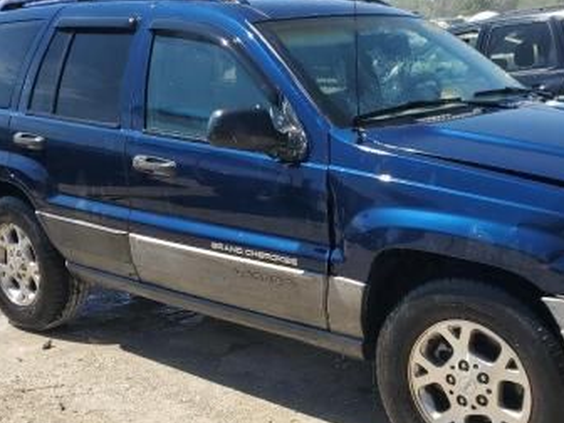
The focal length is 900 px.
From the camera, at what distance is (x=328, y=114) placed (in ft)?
12.1

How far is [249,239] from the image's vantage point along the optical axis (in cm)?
394

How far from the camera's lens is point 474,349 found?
3.26 meters

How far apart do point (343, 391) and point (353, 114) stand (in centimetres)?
144

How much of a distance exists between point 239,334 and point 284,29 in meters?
1.95

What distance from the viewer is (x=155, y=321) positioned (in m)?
5.63

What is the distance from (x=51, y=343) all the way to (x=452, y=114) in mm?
2794

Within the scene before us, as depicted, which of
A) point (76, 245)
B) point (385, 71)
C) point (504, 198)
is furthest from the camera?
point (76, 245)

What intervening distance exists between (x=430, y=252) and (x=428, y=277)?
0.19 meters

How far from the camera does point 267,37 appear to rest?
3.97 metres

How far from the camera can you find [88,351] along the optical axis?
5.17 metres

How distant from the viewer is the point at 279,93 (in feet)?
12.6

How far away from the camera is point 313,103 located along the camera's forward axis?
373cm

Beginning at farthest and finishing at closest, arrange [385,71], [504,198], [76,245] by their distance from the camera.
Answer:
1. [76,245]
2. [385,71]
3. [504,198]

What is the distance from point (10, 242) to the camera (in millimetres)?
5484

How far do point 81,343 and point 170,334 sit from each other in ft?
1.65

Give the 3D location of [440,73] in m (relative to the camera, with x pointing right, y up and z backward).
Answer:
(0.76, 0.66, -4.30)

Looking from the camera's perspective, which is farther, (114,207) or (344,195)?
(114,207)

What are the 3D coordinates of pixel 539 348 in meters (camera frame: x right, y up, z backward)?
(0.89, -0.47, -3.02)

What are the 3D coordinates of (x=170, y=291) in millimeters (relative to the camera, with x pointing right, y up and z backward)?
(-544, -393, -4496)

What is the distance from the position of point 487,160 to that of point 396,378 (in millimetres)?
921

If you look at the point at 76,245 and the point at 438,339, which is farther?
the point at 76,245

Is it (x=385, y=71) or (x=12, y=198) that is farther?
(x=12, y=198)
